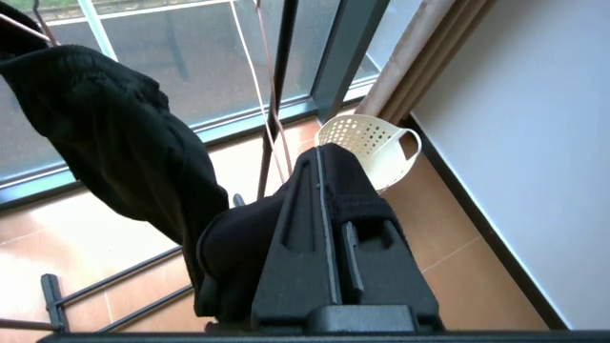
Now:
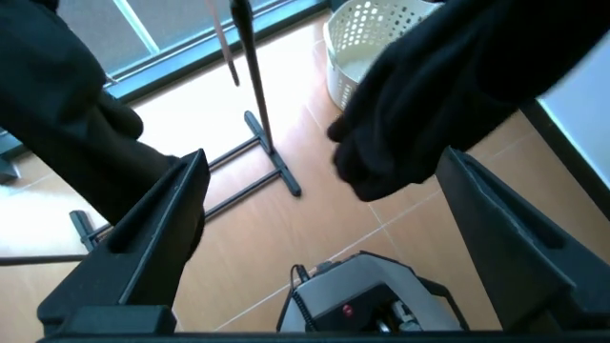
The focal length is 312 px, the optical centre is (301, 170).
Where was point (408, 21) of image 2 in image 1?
[380, 137]
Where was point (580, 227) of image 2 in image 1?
[524, 327]
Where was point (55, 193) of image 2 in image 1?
[31, 256]
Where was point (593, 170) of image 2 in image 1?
[528, 274]
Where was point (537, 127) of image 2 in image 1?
[482, 233]
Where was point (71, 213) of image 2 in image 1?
[44, 277]
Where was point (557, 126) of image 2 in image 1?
[497, 234]
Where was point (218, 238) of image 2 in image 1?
[191, 315]
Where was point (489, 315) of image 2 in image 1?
out of view
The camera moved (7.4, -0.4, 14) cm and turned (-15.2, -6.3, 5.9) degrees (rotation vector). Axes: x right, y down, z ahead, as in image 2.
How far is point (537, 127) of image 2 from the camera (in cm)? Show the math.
Same point in image 1: (482, 233)
Lens distortion: small
Without the rotation = (482, 233) rotated by (15.2, 6.3, -5.9) degrees = (531, 129)
Shift in x = 531 − 537 = -6 px, too small to triangulate
Depth ≈ 129.2 cm
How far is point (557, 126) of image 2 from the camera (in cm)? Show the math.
Same point in image 1: (497, 234)
Lens distortion: small
Without the rotation = (497, 234) rotated by (15.2, 6.3, -5.9) degrees = (548, 128)
Shift in x = 548 − 557 = -9 px, too small to triangulate
Depth ≈ 122.4 cm
